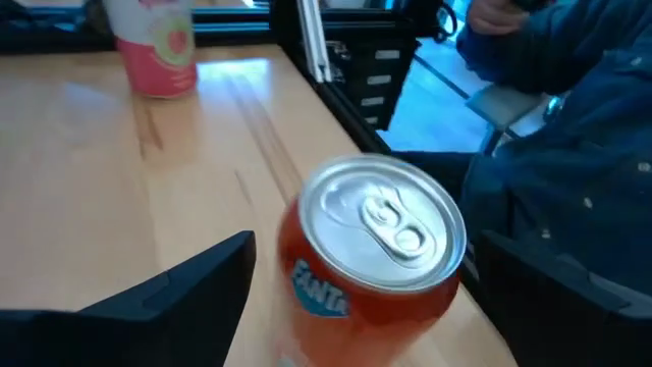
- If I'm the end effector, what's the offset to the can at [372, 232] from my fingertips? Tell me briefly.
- Move the gripper 0.3 centimeters right, 0.7 centimeters up and 0.5 centimeters back.
